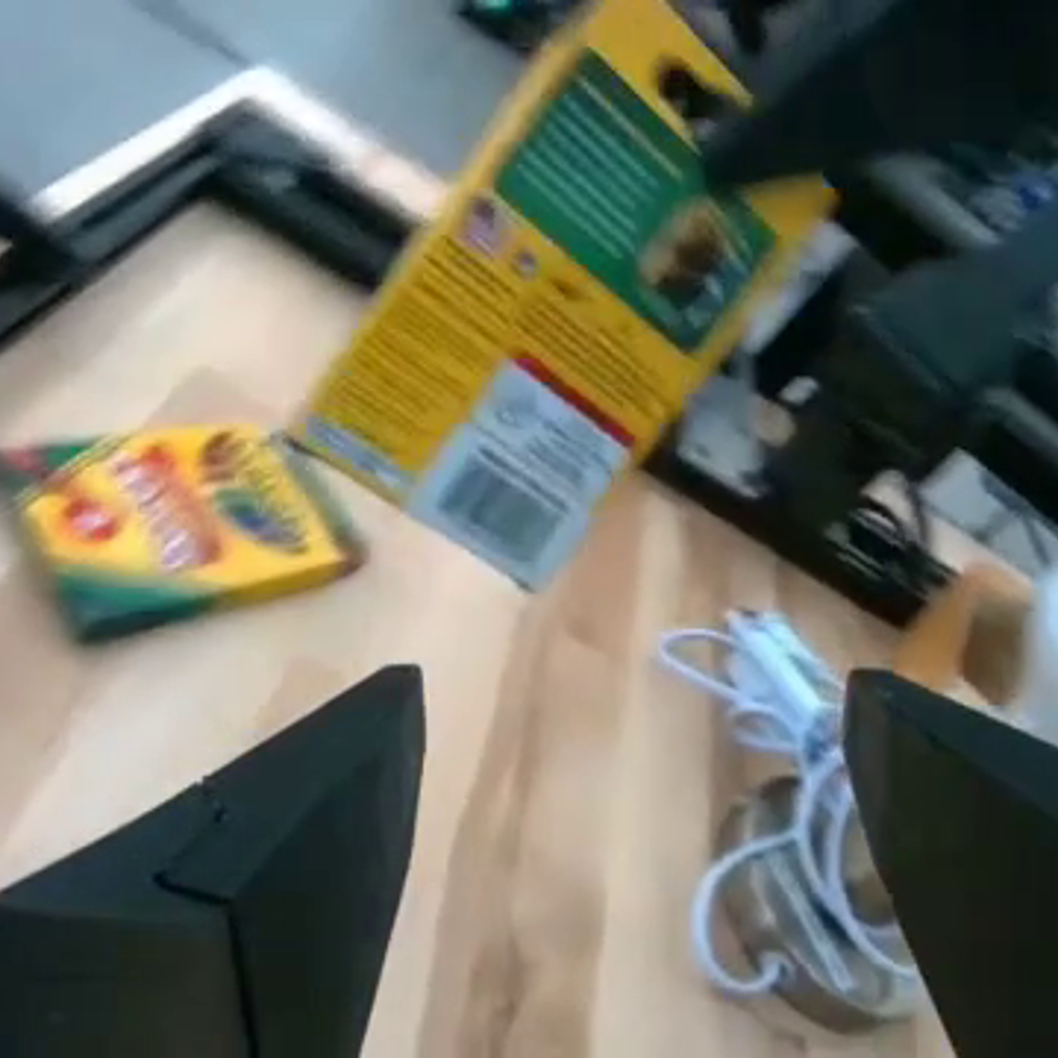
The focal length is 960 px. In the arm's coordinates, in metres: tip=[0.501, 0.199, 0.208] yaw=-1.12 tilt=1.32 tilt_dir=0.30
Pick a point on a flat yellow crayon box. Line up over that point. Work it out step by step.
Flat yellow crayon box: at (586, 280)
Going straight down, the gripper lands: below the picture
Error right in the picture ≈ -0.004 m
Error up in the picture ≈ 0.118 m
Picture right, in the arm's axes = (cos(yaw), sin(yaw)) = (cos(-1.12), sin(-1.12)) = (0.436, -0.900)
Picture up, in the arm's axes = (-sin(yaw), cos(yaw)) = (0.900, 0.436)
Move = error right × picture right + error up × picture up = -0.004 × (0.436, -0.900) + 0.118 × (0.900, 0.436) = (0.104, 0.055) m
Target = tip + move = (0.501, 0.199) + (0.104, 0.055) = (0.605, 0.254) m
Distance to move = √(0.104² + 0.055²) = 0.118 m
Lined up before moving (within 0.02 m)? 0.118 ≥ 0.02, so no
